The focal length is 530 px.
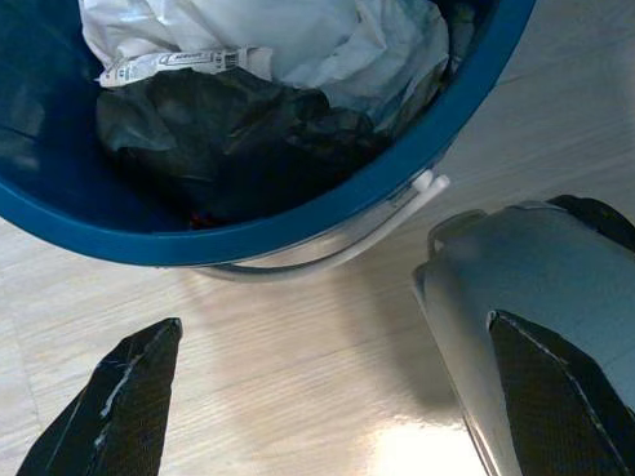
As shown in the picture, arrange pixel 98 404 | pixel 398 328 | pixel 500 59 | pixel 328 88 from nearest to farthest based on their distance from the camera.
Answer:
pixel 98 404 < pixel 500 59 < pixel 328 88 < pixel 398 328

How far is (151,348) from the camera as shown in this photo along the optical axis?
3.63 inches

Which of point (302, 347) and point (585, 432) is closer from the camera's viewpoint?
point (585, 432)

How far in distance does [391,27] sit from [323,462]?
0.370 meters

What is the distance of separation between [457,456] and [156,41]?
0.421 metres

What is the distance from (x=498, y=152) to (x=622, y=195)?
115mm

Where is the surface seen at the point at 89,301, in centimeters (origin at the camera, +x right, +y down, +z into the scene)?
(-23.3, 6.5, 52.1)

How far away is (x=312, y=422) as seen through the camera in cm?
47.8

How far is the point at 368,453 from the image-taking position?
47.2 cm

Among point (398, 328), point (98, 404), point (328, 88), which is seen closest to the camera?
point (98, 404)

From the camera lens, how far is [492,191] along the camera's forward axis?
1.620 feet

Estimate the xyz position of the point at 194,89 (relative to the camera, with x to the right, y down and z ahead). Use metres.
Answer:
(-0.080, -0.096, 0.335)

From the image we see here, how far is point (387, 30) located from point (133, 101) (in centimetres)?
17.9

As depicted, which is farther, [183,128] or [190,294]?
[190,294]

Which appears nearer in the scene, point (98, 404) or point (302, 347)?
point (98, 404)

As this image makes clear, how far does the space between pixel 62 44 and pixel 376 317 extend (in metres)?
0.340

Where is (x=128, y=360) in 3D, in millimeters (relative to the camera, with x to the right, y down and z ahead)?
(-32, 20, 85)

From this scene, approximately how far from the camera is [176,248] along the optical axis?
0.659 ft

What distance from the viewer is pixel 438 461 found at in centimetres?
46.5

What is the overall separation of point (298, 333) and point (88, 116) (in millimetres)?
261

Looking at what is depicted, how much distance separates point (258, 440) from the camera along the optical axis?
0.482 meters

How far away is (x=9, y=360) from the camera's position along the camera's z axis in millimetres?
530

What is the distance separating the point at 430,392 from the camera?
47.4cm
